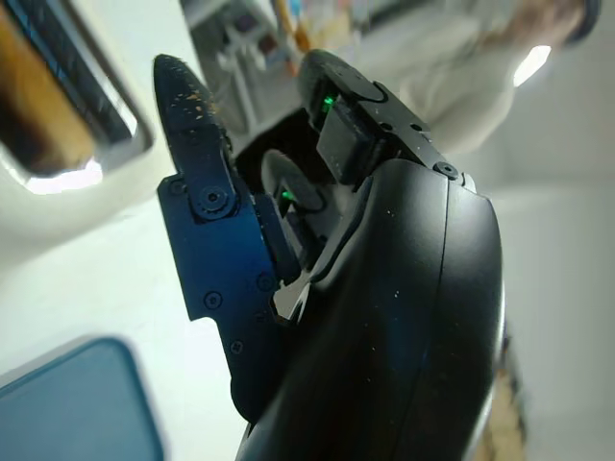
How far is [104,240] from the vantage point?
0.982 ft

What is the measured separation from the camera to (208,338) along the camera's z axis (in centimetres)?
39.0

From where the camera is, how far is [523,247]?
2.41 meters

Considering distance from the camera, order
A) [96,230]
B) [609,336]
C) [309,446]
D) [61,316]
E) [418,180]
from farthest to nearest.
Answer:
[609,336] > [96,230] > [61,316] > [418,180] > [309,446]

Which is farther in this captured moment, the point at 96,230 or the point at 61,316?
the point at 96,230

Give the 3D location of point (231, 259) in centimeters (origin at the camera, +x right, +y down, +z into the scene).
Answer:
(-1.6, 0.8, 7.1)

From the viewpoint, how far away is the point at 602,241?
7.222 feet

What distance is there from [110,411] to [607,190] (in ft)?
10.68

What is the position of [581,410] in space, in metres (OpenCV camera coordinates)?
(2.244, 1.459, 2.161)

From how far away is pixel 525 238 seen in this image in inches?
95.16

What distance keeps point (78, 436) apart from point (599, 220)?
10.660 feet

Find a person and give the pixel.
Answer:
(453, 86)

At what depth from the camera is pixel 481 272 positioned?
0.06 m

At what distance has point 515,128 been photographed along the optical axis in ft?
8.40

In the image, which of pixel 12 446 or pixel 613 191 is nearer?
pixel 12 446

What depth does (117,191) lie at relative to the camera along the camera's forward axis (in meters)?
0.15

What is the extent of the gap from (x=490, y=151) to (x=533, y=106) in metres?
0.48

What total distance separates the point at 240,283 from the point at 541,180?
3191 millimetres
